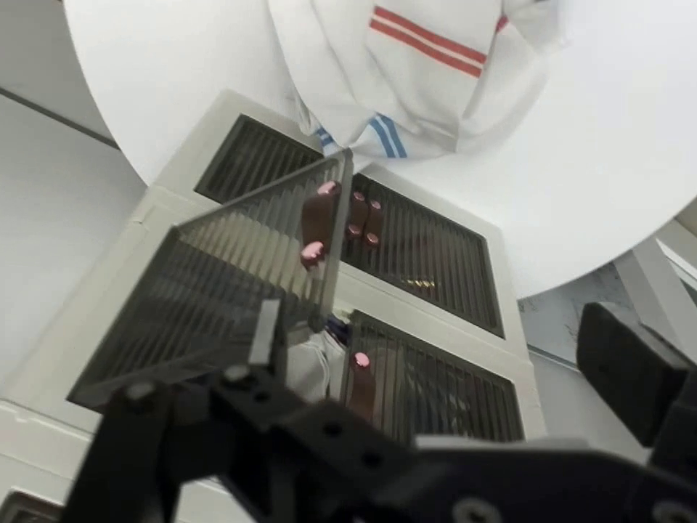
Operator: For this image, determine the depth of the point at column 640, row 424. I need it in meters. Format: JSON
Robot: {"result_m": 0.135}
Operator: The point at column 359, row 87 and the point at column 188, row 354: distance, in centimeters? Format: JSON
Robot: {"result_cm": 39.3}
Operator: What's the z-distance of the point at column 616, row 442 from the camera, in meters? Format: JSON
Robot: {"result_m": 1.136}
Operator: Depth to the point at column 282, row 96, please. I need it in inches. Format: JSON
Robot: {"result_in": 29.2}
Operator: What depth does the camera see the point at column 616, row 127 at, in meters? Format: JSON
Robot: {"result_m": 0.724}
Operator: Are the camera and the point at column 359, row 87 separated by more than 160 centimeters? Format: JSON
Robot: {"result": false}
